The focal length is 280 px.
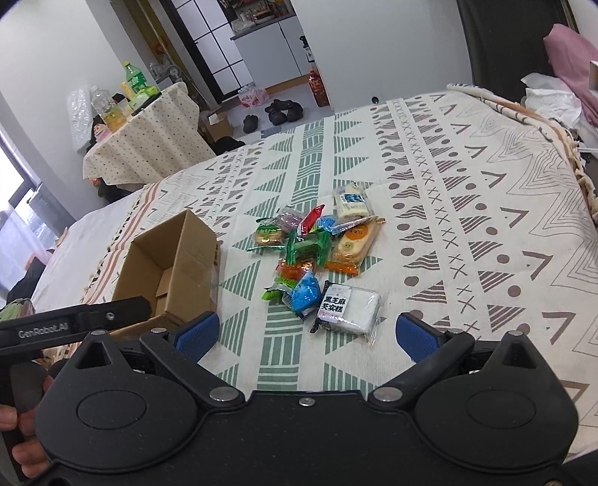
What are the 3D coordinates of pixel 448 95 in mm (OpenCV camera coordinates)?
(334, -353, 526)

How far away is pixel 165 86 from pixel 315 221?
3027mm

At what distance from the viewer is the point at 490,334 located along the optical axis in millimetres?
226

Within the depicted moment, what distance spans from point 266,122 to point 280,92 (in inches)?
27.34

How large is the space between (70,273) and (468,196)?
1160mm

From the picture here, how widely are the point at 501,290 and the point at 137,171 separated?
44.30 inches

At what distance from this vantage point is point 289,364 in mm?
295

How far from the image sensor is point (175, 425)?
0.137 feet

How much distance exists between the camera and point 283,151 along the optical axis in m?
0.64

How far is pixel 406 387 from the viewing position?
2.28 inches

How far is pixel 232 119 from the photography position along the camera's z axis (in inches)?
92.78

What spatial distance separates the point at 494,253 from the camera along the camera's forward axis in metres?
0.27

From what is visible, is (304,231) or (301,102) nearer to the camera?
(304,231)

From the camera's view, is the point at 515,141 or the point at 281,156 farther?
the point at 281,156

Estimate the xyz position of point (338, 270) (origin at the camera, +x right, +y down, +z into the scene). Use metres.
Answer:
(0.039, 0.031, 0.340)

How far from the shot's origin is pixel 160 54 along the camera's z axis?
2.35 metres

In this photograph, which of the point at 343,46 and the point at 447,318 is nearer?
the point at 447,318

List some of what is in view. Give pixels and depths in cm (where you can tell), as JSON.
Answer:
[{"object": "white black-labelled packet", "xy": [348, 308], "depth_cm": 29.0}, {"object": "empty open cardboard box", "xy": [168, 268]}]
